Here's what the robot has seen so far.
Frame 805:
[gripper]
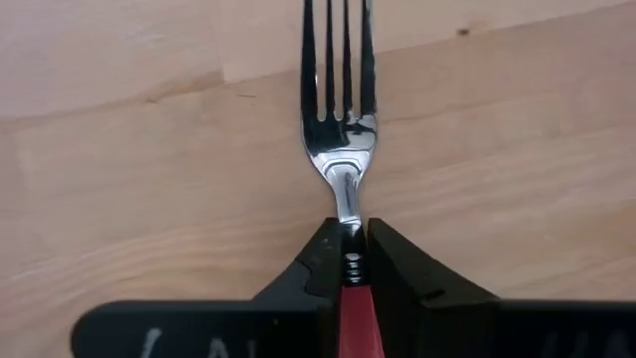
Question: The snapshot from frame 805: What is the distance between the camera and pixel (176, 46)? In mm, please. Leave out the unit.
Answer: 113

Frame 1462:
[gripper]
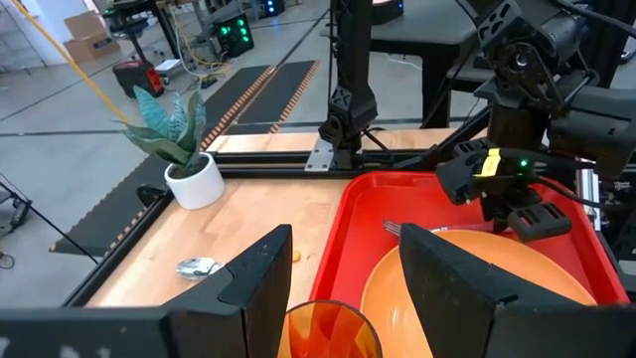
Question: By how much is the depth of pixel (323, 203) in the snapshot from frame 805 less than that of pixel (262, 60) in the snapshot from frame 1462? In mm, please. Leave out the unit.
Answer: 3888

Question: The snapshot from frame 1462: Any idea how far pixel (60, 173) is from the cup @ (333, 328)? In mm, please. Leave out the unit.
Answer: 3269

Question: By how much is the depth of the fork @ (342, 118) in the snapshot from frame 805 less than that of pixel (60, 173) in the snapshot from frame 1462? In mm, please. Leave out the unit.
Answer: 2561

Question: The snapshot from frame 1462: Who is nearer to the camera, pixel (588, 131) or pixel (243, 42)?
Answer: pixel (588, 131)

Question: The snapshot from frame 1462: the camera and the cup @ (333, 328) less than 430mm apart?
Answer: Yes.

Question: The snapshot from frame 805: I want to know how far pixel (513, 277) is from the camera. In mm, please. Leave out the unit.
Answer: 115

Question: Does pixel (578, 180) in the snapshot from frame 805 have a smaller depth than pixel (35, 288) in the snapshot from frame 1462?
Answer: Yes.

